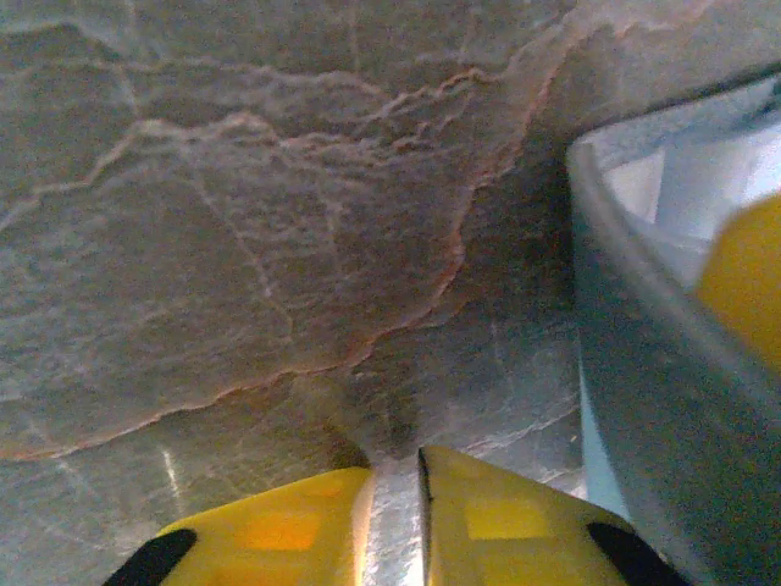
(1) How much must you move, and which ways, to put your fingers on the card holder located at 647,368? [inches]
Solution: Right by 1.4in; up by 1.3in; back by 0.5in
